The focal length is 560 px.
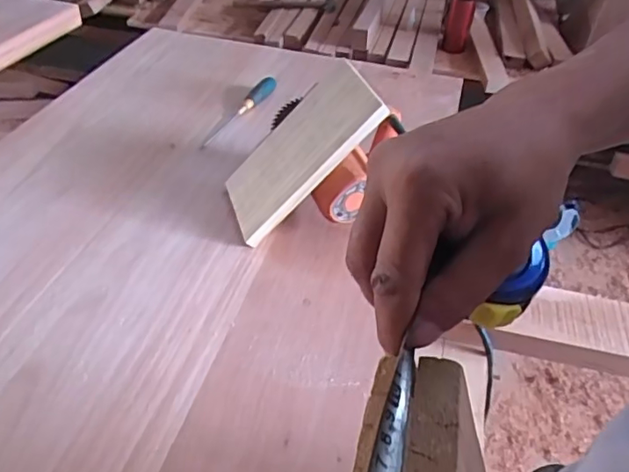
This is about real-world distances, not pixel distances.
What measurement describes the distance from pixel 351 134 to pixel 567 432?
51.44 inches

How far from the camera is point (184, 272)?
77.7cm

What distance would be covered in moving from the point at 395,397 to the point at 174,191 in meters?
0.761

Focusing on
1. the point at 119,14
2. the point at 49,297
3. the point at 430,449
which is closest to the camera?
the point at 430,449

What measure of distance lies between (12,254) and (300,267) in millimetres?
391

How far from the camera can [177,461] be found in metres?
0.572

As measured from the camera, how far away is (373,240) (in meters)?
0.264

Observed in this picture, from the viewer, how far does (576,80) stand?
0.935 ft

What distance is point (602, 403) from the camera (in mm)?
1715

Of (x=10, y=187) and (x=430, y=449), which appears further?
(x=10, y=187)

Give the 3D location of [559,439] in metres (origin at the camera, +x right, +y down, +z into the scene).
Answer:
(0.690, 0.572, 1.617)

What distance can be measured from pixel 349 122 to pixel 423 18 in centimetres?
211.6

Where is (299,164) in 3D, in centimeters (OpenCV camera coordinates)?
(-2.2, -10.1, 79.4)

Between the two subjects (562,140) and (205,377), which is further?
(205,377)

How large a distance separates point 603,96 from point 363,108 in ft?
1.691

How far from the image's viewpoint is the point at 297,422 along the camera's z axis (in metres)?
0.618

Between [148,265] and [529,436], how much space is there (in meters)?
1.289

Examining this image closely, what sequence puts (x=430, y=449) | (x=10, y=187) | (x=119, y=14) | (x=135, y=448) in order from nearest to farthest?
(x=430, y=449) < (x=135, y=448) < (x=10, y=187) < (x=119, y=14)

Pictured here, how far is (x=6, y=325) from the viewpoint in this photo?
0.687 meters

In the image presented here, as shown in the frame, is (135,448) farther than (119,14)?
No

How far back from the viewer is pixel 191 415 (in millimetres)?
605

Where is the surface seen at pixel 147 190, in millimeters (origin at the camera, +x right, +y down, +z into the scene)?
(-275, -75, 918)

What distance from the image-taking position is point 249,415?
2.027 feet
